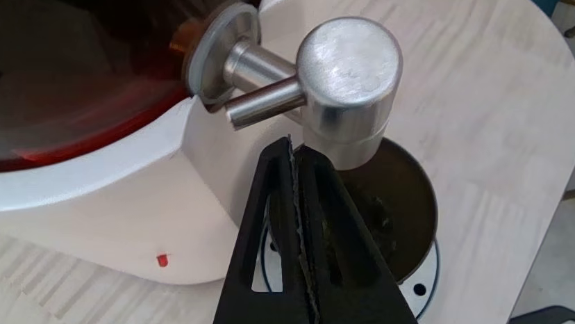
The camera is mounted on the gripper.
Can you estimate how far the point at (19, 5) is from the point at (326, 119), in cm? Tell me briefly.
approx 7.6cm
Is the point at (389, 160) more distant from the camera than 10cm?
yes
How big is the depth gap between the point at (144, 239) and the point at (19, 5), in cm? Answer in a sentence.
The gap is 9.8cm.
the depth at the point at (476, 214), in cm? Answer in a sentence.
The point at (476, 214) sits about 36.0cm away.
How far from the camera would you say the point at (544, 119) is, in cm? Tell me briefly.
About 38.5cm from the camera.
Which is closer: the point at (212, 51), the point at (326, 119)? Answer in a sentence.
The point at (326, 119) is closer to the camera.
